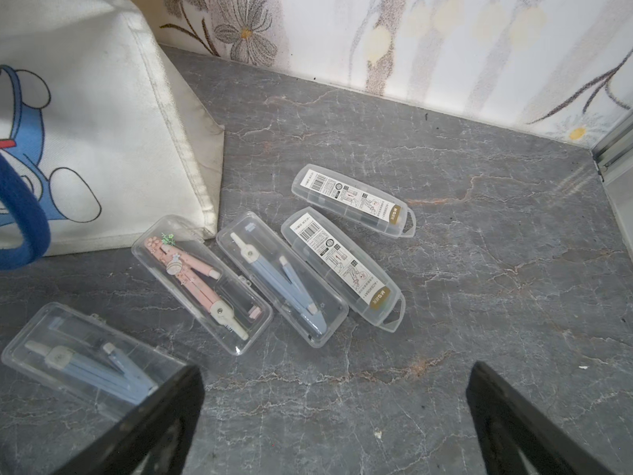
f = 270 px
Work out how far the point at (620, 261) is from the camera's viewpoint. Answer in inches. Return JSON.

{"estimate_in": 11.7}

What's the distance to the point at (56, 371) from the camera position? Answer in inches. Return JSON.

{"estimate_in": 8.8}

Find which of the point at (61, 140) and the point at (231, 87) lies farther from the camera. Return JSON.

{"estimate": "point at (231, 87)"}

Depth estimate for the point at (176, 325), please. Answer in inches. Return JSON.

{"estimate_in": 9.6}

